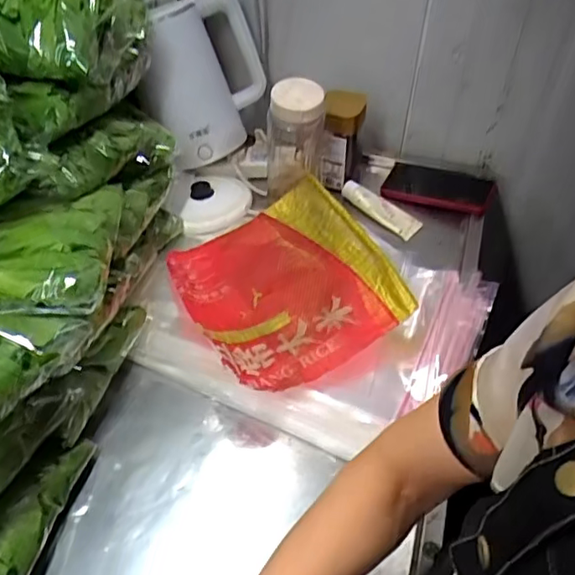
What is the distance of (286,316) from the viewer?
75.7cm

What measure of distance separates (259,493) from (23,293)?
32.0 centimetres

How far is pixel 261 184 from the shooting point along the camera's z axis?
3.318ft

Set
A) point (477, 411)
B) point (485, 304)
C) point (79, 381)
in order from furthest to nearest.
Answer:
point (485, 304)
point (79, 381)
point (477, 411)

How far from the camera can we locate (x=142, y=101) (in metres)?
0.964

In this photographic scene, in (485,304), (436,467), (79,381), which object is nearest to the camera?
(436,467)

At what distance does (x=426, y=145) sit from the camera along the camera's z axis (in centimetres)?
106.0

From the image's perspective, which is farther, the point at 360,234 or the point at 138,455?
the point at 360,234

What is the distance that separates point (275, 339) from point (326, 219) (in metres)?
0.199

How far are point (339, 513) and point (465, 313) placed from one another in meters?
0.387

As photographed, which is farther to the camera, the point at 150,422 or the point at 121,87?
the point at 121,87

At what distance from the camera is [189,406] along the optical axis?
705 mm

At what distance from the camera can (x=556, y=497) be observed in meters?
0.253

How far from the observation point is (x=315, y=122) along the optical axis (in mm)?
830

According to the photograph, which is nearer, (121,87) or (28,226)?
(28,226)

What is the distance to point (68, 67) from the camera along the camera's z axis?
2.173 ft

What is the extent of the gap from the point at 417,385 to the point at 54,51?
1.825 ft

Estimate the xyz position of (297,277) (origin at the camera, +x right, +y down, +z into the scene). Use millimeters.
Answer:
(13, -14, 814)

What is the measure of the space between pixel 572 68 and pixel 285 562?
76.8 centimetres

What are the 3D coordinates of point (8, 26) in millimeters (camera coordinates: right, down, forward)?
(-310, -290, 655)

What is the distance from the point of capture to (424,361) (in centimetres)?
70.9

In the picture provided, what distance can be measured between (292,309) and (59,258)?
0.982ft

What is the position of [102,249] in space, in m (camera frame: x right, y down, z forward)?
(-0.202, -0.042, 0.644)
